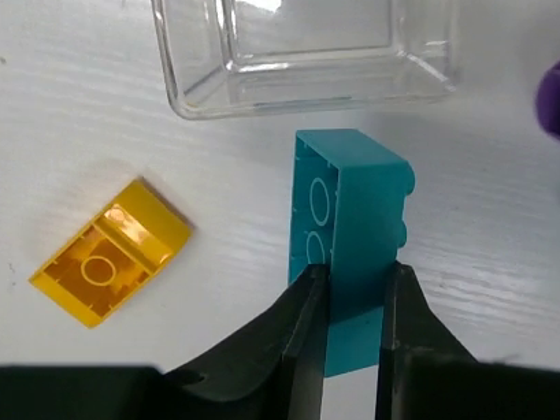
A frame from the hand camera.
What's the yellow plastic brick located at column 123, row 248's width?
3.1 cm.
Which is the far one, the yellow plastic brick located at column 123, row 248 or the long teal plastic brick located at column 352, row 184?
The yellow plastic brick.
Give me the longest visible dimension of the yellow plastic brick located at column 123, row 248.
5.7 cm.
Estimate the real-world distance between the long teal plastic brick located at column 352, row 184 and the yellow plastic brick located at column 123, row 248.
11.6 cm.
